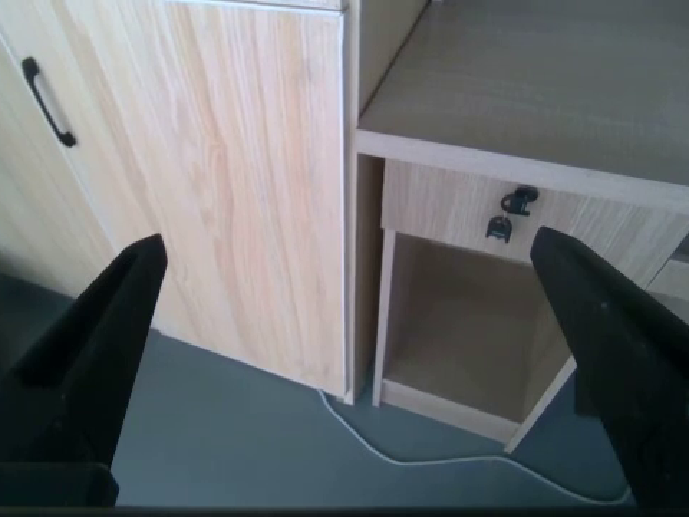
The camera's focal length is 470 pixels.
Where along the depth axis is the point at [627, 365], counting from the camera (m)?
around 0.095 m
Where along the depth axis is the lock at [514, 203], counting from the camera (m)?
around 0.452 m
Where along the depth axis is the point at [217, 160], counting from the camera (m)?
around 0.530 m
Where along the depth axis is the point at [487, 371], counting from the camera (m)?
around 0.889 m
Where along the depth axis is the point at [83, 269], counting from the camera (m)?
around 0.849 m
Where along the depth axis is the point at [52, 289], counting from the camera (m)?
around 1.069 m
